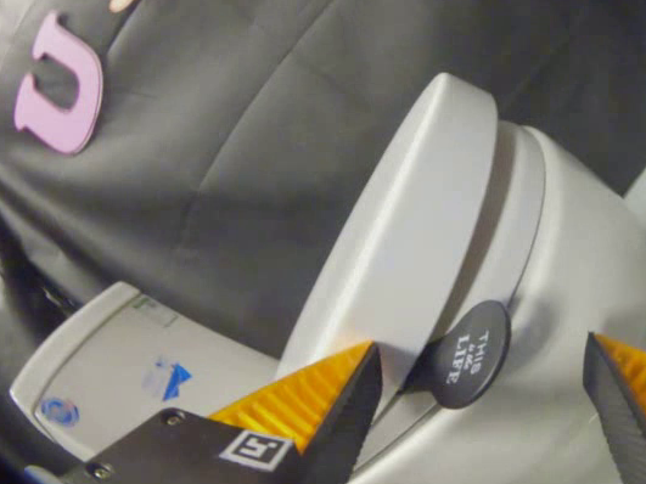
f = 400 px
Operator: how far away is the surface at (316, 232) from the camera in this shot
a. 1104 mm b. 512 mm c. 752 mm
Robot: c. 752 mm
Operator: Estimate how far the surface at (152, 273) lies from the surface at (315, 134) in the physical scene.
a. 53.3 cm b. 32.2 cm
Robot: a. 53.3 cm
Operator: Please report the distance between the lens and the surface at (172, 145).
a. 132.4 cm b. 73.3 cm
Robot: b. 73.3 cm
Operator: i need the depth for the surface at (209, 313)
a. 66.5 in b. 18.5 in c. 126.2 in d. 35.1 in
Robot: d. 35.1 in
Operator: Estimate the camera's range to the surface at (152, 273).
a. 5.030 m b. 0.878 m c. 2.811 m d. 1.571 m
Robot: b. 0.878 m
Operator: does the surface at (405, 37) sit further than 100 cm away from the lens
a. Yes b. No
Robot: b. No
